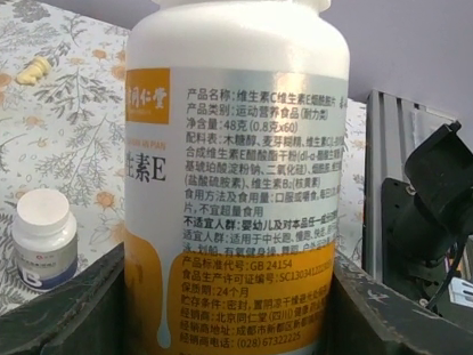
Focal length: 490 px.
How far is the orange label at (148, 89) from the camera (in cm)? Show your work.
Real span ≈ 1.0 cm
Edge pixels: (148, 69), (148, 122)
Span in the image = 122 − 69 = 53 px
Depth = focal length × real span ÷ span in the image = 490 × 1.0 ÷ 53 = 9.2 cm
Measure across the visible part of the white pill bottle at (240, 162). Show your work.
Real span ≈ 4.5 cm
Edge pixels: (126, 170), (341, 156)
Span in the image = √((341 − 126)² + (170 − 156)²) = 215 px
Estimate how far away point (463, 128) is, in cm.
44.7
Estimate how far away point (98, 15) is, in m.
0.793
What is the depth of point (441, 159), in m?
0.459
